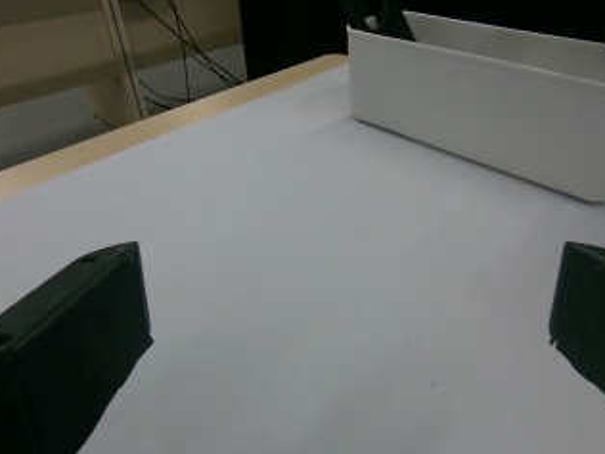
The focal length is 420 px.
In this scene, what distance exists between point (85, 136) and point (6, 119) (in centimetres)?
49.1

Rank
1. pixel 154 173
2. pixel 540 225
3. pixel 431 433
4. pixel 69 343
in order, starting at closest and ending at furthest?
pixel 69 343 < pixel 431 433 < pixel 540 225 < pixel 154 173

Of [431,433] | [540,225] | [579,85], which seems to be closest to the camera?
[431,433]

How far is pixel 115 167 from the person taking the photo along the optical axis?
0.393 metres

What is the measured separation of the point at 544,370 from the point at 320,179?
0.225 meters

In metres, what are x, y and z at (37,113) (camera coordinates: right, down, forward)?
(-1.319, -0.563, 2.099)

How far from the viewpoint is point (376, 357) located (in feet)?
0.747

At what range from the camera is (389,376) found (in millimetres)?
219

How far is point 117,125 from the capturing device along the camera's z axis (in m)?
1.868

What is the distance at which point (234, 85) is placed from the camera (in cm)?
185.0

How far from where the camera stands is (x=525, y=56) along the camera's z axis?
0.387m

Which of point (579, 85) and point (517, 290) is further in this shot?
point (579, 85)

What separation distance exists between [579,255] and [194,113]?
0.499 m

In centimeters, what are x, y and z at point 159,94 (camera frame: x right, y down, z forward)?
(-66.3, -61.6, 195.3)

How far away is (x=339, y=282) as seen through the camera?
272mm

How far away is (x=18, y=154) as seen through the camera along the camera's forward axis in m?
1.783

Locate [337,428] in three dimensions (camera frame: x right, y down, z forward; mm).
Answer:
(17, 96, 198)

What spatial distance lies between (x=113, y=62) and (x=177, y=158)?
1.393 metres

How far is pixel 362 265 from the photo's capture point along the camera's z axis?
0.933 feet

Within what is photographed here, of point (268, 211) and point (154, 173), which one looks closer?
point (268, 211)

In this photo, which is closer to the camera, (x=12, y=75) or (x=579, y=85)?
(x=579, y=85)

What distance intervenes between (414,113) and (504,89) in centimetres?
8.8

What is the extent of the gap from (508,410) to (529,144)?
0.722 feet
